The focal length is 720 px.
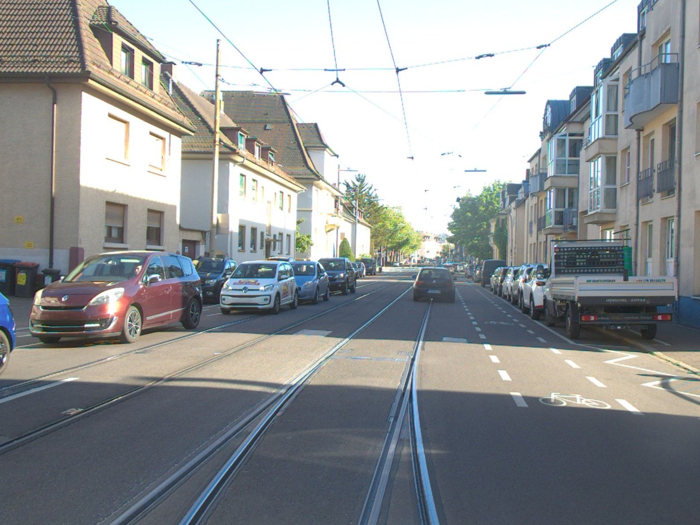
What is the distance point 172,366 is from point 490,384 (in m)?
4.41

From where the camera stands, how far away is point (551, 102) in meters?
46.7

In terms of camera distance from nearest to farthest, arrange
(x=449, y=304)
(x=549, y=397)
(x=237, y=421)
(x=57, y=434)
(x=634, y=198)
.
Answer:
(x=57, y=434)
(x=237, y=421)
(x=549, y=397)
(x=634, y=198)
(x=449, y=304)

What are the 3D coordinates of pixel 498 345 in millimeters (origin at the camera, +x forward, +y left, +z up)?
(14325, -2960, -1566)

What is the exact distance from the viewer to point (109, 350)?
1208 centimetres

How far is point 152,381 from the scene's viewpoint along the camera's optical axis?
29.7 feet

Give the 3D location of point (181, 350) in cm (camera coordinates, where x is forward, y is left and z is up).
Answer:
(1200, 276, -138)

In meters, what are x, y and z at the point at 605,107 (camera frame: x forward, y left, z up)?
(27.83, -9.94, 5.73)

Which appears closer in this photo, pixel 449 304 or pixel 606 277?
pixel 606 277

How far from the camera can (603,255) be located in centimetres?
1871

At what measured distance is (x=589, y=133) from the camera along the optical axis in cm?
3493

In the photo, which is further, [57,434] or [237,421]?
[237,421]

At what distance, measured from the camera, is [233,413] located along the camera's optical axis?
7292 mm

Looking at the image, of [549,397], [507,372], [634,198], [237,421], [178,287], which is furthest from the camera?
[634,198]

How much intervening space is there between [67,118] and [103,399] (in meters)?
18.0

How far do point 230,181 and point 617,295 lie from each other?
28127mm

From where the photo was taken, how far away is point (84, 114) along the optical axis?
23.7m

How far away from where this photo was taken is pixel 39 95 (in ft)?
78.3

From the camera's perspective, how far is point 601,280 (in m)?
15.2

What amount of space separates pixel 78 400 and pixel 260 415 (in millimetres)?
2034

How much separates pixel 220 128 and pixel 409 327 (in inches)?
1192

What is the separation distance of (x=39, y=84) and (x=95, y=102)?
175 centimetres

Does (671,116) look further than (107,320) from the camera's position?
Yes
